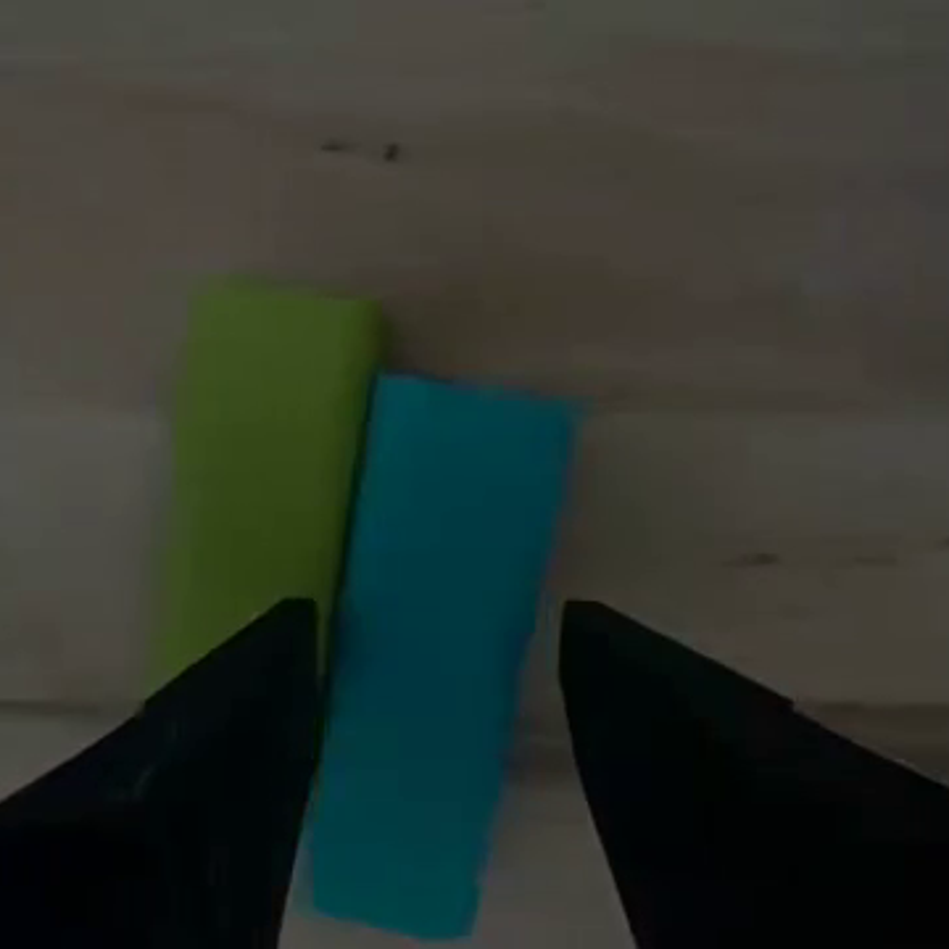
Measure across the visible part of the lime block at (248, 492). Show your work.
Actual size ≈ 2.4 cm
Edge pixels: (171, 479), (348, 509)
Size in pixels = √((348 − 171)² + (509 − 479)²) = 180 px
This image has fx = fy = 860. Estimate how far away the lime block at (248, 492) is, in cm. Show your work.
Distance from the camera = focal length × actual size / size in pixels = 860 × 2.4 / 180 = 11.5 cm
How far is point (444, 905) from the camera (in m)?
0.12
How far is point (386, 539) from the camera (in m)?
0.11
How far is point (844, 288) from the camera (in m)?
0.11
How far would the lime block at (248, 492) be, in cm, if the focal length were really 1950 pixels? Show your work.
Distance from the camera = focal length × actual size / size in pixels = 1950 × 2.4 / 180 = 26.0 cm
